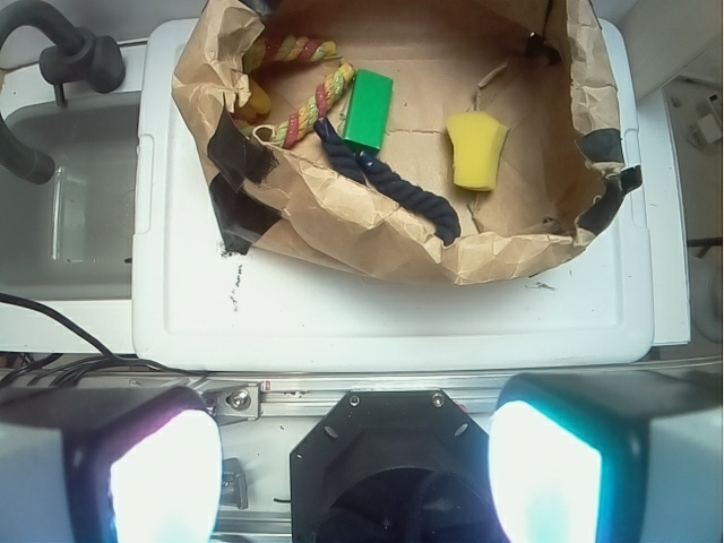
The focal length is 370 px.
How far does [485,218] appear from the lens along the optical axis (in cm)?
28.6

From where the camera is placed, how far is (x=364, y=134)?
0.929 feet

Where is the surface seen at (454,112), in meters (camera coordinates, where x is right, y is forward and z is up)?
(0.089, 0.296, 0.132)

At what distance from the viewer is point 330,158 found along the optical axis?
0.282m

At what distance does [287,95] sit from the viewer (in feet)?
0.982

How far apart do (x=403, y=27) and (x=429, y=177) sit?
12.2 cm

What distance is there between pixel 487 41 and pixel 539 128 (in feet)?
0.270

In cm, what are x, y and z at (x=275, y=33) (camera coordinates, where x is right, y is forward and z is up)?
(-5.3, 28.1, 19.0)

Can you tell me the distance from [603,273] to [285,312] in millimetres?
245

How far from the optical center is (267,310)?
0.914 ft

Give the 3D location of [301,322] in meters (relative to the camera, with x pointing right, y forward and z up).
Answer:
(-0.031, 0.277, -0.034)

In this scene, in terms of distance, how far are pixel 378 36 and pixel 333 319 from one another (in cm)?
22.8

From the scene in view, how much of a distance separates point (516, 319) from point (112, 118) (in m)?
0.369

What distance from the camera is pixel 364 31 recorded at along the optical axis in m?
0.290

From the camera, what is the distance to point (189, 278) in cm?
28.2

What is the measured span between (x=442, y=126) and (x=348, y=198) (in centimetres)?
15.7

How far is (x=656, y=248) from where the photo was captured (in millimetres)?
277

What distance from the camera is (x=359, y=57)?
299 mm
